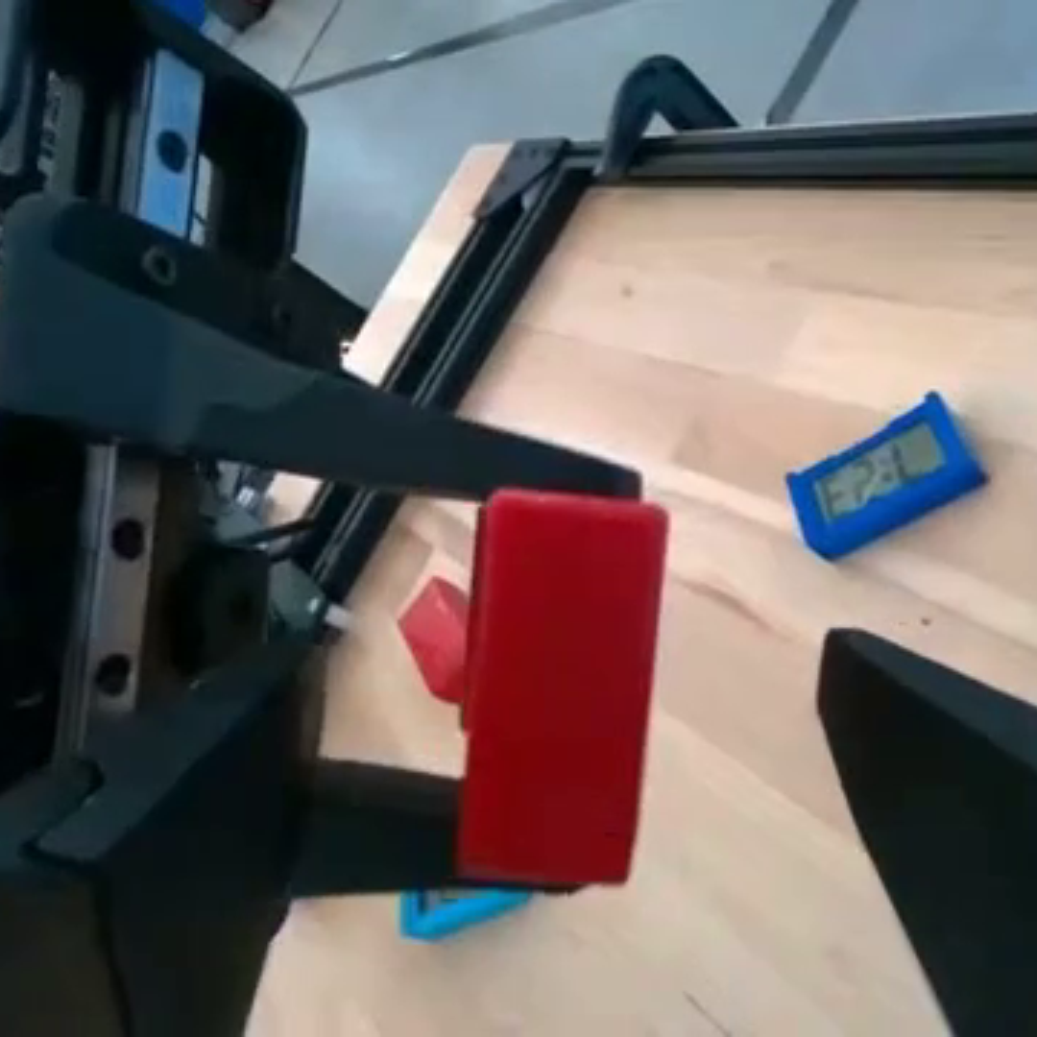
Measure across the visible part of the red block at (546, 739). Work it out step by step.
Actual size ≈ 3.5 cm
Edges: (531, 885), (571, 498)
Apparent size = sqrt((571 - 531)^2 + (885 - 498)^2) = 389 px
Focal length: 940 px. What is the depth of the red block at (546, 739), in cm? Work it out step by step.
Distance = focal length * actual size / apparent size = 940 * 3.5 / 389 = 8.5 cm
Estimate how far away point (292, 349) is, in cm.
15.3
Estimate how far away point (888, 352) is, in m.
0.367
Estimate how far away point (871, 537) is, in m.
0.334
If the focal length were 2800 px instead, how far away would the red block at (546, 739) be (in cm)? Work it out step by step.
Distance = focal length * actual size / apparent size = 2800 * 3.5 / 389 = 25.2 cm
